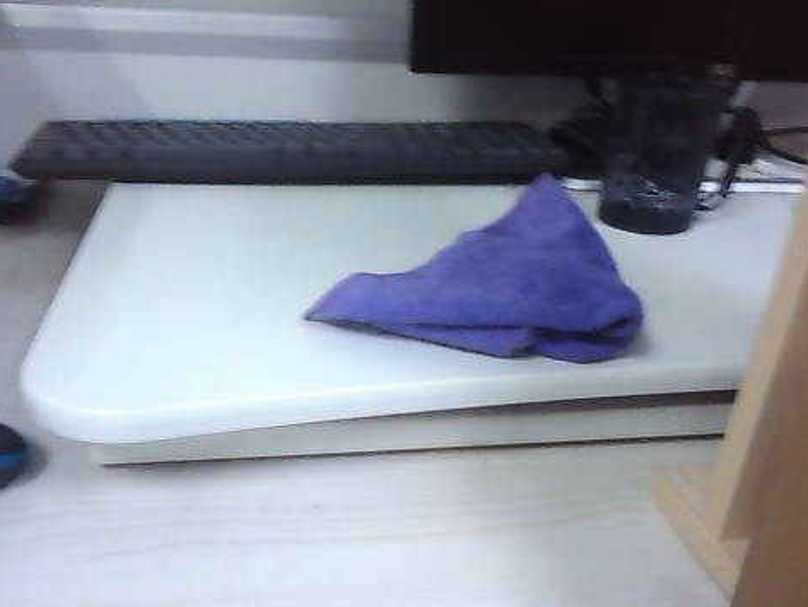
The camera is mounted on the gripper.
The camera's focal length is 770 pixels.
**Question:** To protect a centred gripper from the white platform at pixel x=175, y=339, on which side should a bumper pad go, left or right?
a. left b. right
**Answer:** a

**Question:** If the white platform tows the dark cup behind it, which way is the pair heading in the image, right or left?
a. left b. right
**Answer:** a

